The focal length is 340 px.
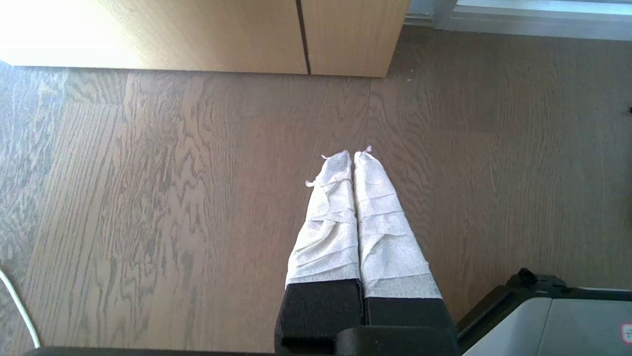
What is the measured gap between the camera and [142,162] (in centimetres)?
68.4

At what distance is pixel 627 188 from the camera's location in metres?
0.633

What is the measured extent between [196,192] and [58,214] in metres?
0.285

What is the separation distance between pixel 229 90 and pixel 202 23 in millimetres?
175

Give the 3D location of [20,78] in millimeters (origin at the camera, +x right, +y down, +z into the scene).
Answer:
(-634, -214, 727)

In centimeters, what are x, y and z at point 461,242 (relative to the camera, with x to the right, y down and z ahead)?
(27.5, 12.1, 63.5)

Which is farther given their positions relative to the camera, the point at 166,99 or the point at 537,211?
the point at 166,99

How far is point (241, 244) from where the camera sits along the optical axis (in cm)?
65.1

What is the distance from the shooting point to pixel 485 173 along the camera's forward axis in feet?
2.150

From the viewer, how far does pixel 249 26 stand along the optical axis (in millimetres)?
546

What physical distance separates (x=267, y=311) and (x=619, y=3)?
2.829 ft

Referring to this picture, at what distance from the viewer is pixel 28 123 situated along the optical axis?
71.0 cm

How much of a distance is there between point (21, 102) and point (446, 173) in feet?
2.935

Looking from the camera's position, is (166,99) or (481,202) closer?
(481,202)

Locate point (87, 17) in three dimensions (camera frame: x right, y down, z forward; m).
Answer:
(-0.365, -0.257, 0.541)

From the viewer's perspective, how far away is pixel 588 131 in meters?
0.657

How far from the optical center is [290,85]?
704mm

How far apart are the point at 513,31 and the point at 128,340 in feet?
3.180

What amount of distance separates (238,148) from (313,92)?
0.192m

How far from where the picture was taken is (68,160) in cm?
69.2
